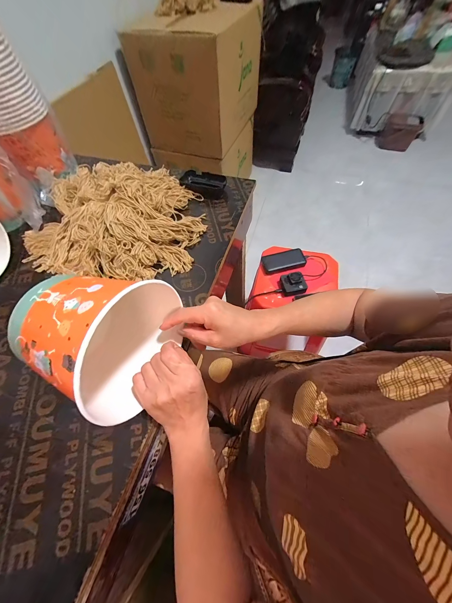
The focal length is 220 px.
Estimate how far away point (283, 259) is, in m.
0.818
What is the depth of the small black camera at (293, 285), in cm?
76.7
